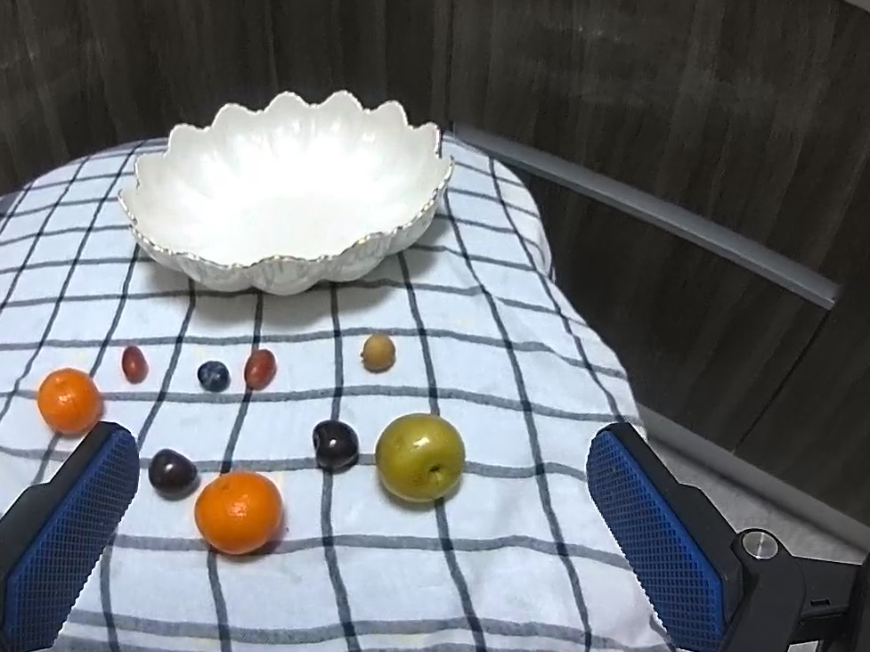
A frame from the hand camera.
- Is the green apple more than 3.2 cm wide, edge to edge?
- Yes
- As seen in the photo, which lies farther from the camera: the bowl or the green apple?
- The bowl
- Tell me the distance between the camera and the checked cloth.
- Approx. 24.1 cm
